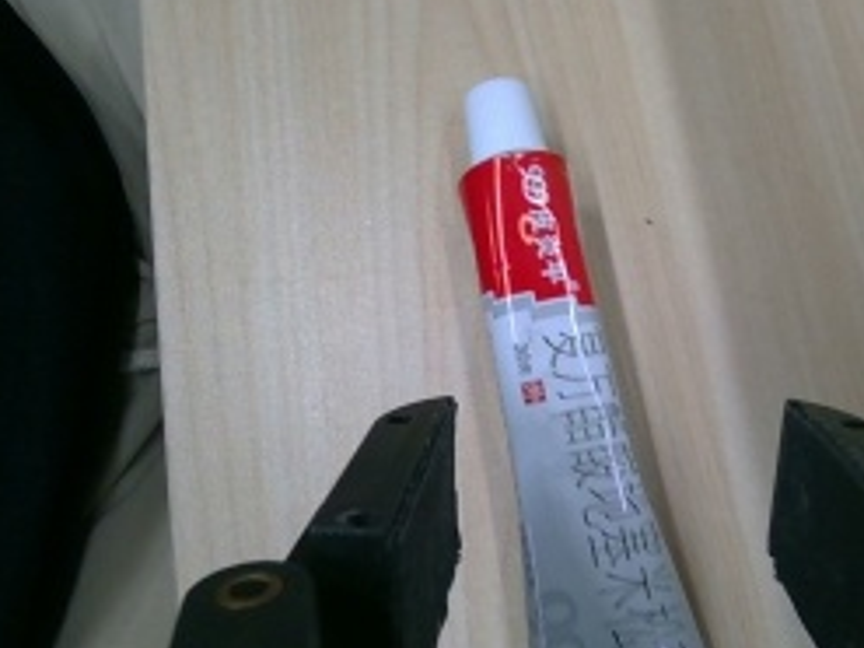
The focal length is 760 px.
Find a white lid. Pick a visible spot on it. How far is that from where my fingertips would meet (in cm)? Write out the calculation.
Where the fingertips would meet: pixel (601, 443), depth: about 11.2 cm
White lid: pixel (501, 127), depth: about 13.8 cm
Forward = object depth - fingertip depth = 13.8 - 11.2 = 2.6 cm
Right of the fingertips: about -1.6 cm
Down from the fingertips: about -5.6 cm
Straight-line distance = sqrt(forward^2 + right^2 + down^2) = sqrt(2.6^2 + (-1.6)^2 + (-5.6)^2) = 6.4 cm
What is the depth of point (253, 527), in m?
0.144
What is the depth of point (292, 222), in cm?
15.7
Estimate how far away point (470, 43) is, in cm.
16.3
